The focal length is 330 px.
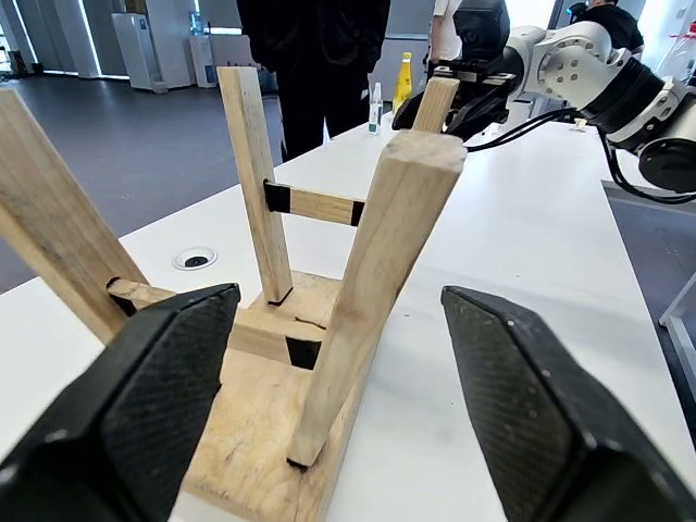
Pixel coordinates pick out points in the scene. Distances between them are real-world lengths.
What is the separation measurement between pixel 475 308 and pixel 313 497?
7.46 inches

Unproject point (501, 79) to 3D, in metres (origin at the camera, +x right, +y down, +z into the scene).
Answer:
(0.143, -0.185, 0.307)

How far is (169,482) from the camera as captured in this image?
6.5 centimetres

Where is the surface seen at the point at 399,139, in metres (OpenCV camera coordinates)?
(0.013, -0.035, 0.083)

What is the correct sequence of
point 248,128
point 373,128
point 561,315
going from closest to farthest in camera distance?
point 248,128
point 561,315
point 373,128

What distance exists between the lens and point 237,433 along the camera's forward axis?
23.9 cm

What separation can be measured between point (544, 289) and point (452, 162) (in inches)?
16.56

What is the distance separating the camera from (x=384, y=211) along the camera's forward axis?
0.085 metres

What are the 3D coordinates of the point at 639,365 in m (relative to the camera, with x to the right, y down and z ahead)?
(0.292, 0.087, 0.329)

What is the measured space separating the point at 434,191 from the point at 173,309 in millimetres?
65

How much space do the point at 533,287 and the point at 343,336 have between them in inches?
15.47

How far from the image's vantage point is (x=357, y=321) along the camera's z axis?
0.373ft

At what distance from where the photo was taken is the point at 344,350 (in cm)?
12.6

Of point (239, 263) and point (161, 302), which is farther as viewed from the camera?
point (239, 263)

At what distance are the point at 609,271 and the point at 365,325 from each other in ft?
1.646

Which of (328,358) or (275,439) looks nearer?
(328,358)

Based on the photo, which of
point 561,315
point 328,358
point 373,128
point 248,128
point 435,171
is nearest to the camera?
point 435,171

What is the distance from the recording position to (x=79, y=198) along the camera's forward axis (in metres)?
0.155

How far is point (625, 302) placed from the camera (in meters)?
0.408

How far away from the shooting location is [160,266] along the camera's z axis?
1.448 ft

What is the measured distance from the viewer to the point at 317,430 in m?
0.178

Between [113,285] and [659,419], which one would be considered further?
[659,419]

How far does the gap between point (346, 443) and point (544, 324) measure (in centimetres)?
21.6
